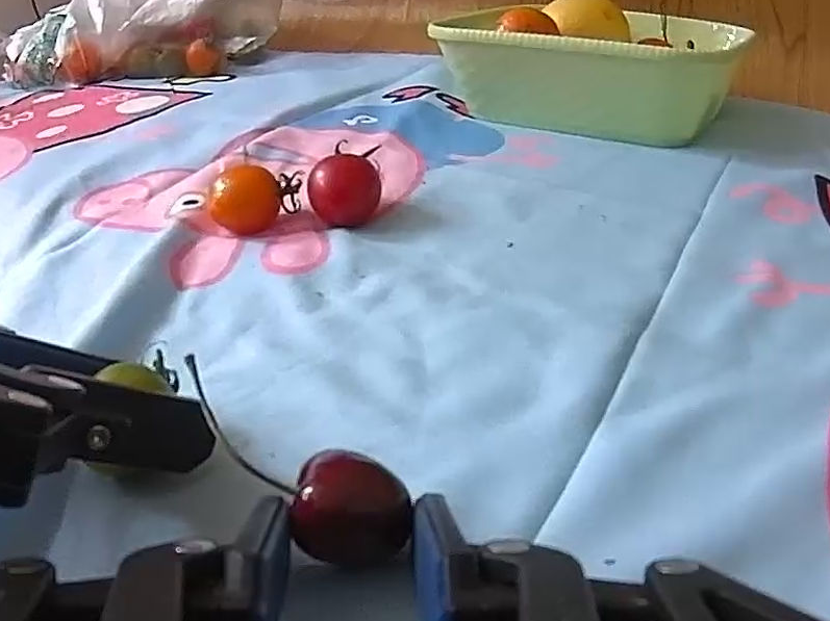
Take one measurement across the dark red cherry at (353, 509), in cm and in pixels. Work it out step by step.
Real size ≈ 2.2 cm
Endpoints: (337, 565), (368, 458)
Apparent size = sqrt((368 - 337)^2 + (565 - 458)^2) = 111 px
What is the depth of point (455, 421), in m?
0.204
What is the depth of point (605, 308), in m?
0.240
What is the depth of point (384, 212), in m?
0.319
